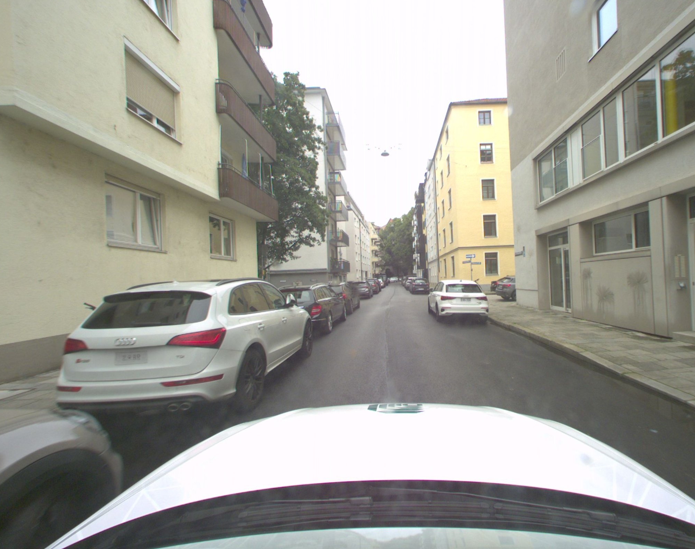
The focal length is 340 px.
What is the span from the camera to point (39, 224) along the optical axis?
255 inches

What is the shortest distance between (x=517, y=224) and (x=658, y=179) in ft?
26.4

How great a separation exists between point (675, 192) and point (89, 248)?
11.7 meters

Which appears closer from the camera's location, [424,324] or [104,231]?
[104,231]

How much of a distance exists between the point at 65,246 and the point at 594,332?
11.1 m

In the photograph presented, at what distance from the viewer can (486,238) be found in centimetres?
2809

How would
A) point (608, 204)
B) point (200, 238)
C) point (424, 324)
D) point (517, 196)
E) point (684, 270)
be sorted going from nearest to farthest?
point (684, 270)
point (608, 204)
point (424, 324)
point (200, 238)
point (517, 196)

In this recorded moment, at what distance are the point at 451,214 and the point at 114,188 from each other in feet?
91.5

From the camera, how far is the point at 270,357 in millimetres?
4876

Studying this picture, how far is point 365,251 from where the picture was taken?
6905cm

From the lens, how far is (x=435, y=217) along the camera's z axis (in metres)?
43.7

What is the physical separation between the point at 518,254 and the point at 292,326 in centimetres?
1207

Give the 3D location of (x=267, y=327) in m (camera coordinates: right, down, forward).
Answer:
(-1.07, 0.74, 4.86)

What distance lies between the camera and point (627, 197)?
714 cm

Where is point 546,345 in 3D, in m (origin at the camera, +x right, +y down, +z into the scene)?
(4.52, 1.59, 7.03)

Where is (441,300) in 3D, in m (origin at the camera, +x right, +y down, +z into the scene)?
(3.24, 0.88, 10.94)

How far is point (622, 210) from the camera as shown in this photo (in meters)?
7.47

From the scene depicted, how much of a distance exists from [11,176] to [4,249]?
116cm

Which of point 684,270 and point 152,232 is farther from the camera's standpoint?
point 152,232

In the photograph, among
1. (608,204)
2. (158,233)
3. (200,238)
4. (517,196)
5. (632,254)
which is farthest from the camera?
(517,196)

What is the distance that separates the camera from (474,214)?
28.3m

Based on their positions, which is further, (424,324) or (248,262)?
(248,262)

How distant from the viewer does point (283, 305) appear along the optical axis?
625 cm
